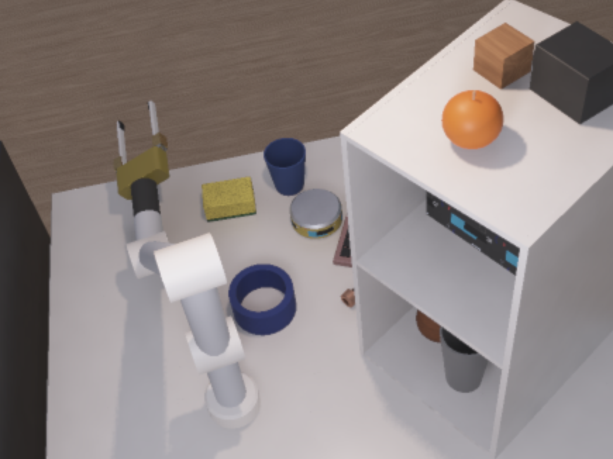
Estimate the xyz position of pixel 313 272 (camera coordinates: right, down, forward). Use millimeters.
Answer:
(11, 68, 1384)

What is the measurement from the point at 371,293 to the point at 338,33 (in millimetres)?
1684

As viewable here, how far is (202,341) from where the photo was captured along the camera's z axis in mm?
1057

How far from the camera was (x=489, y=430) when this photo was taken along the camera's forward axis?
1.190m

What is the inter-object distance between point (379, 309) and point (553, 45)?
47.4cm

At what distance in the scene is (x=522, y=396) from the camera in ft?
3.600

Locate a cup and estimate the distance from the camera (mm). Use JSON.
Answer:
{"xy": [285, 156], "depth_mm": 1487}

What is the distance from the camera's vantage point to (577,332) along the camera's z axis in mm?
1129

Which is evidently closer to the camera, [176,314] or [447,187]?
[447,187]

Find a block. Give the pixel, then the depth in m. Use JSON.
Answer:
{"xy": [503, 55], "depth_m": 0.919}

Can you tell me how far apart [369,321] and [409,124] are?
38.7 centimetres

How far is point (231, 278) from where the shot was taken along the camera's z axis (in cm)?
139.1

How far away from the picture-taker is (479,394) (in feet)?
4.010

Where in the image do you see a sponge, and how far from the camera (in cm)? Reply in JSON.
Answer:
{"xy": [228, 199], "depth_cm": 144.3}

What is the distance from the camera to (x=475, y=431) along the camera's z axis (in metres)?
1.190

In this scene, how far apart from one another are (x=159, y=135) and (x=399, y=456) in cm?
63.6

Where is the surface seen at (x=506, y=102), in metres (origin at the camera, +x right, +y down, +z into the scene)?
(0.210, -0.135, 0.936)

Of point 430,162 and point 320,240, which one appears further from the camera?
point 320,240

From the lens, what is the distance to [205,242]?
91.2 centimetres
